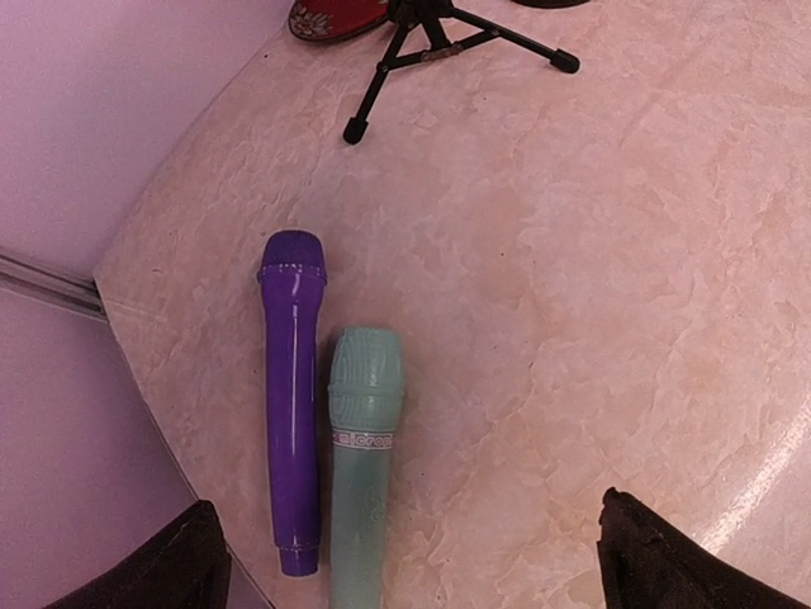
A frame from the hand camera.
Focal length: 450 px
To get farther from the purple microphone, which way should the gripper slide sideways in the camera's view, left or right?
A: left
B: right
B
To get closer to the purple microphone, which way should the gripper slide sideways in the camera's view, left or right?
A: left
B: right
A
